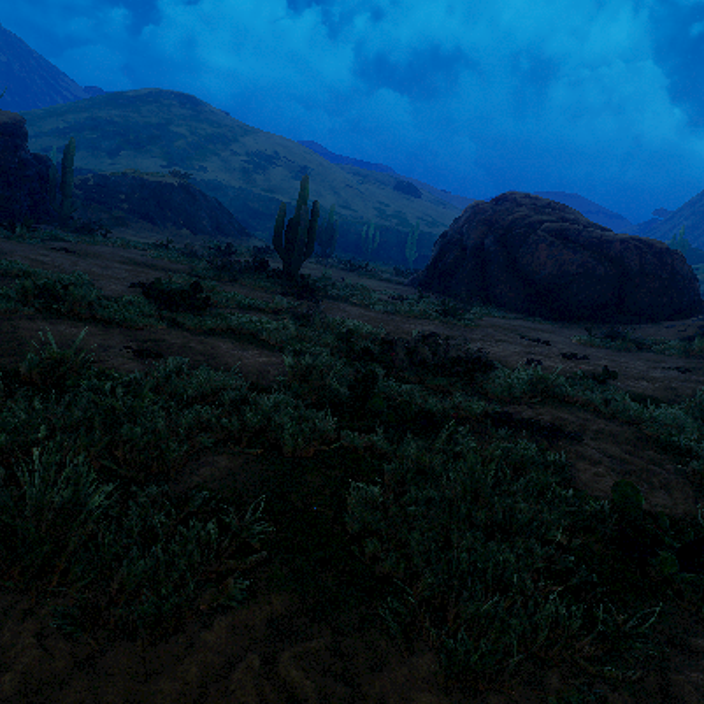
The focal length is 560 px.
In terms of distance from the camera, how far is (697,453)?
5.72 metres

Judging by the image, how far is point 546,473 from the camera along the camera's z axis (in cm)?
436

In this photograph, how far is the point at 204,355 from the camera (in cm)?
645

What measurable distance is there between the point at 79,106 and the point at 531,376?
8839 cm

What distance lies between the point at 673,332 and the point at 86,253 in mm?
16106

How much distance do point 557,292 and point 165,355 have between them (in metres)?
16.4

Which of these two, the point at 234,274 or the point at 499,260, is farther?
the point at 499,260

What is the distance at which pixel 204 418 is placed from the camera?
4018 mm

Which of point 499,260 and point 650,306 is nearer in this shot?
point 650,306

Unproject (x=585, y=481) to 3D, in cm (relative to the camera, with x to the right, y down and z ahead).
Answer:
(188, 104, 448)

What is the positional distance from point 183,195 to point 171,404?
3422 centimetres

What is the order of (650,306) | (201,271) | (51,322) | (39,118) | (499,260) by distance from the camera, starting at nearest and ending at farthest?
(51,322) < (201,271) < (650,306) < (499,260) < (39,118)

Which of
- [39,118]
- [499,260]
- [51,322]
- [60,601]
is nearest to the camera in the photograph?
[60,601]

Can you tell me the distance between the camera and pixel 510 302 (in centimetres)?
2050

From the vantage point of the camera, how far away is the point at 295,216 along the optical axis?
1554 cm

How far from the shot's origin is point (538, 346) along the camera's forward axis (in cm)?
1196

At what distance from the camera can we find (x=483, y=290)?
71.1ft

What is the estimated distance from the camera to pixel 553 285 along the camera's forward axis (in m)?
19.6

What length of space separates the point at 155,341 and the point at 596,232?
56.8 feet

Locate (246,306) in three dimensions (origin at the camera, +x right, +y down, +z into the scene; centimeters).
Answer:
(-192, -85, 1032)

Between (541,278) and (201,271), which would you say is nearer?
(201,271)

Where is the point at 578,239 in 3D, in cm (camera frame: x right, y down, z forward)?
(797, -397, 1959)

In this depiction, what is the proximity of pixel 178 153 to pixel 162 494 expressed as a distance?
7177 cm
